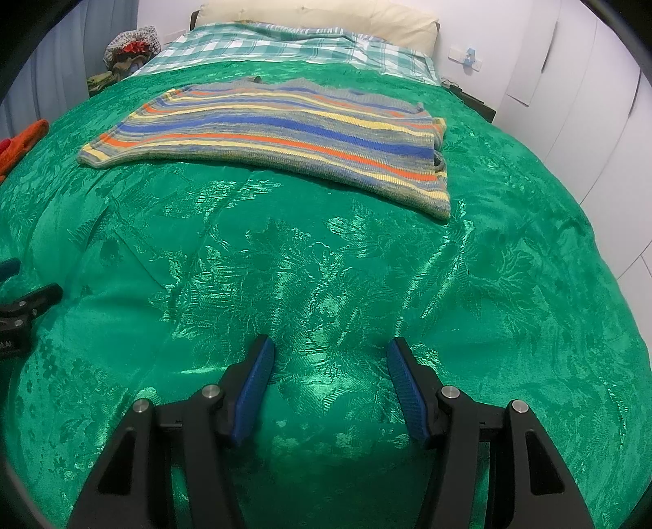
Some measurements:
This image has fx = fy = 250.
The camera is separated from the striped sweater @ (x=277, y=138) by 17.0cm.
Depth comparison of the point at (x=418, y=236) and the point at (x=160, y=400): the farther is the point at (x=418, y=236).
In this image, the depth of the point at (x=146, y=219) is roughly 12.0cm.
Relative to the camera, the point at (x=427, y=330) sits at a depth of 10.9cm.
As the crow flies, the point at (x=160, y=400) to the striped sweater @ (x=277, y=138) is 18.6cm.
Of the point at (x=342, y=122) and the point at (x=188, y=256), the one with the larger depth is the point at (x=342, y=122).
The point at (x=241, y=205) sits 13.3cm from the camera.
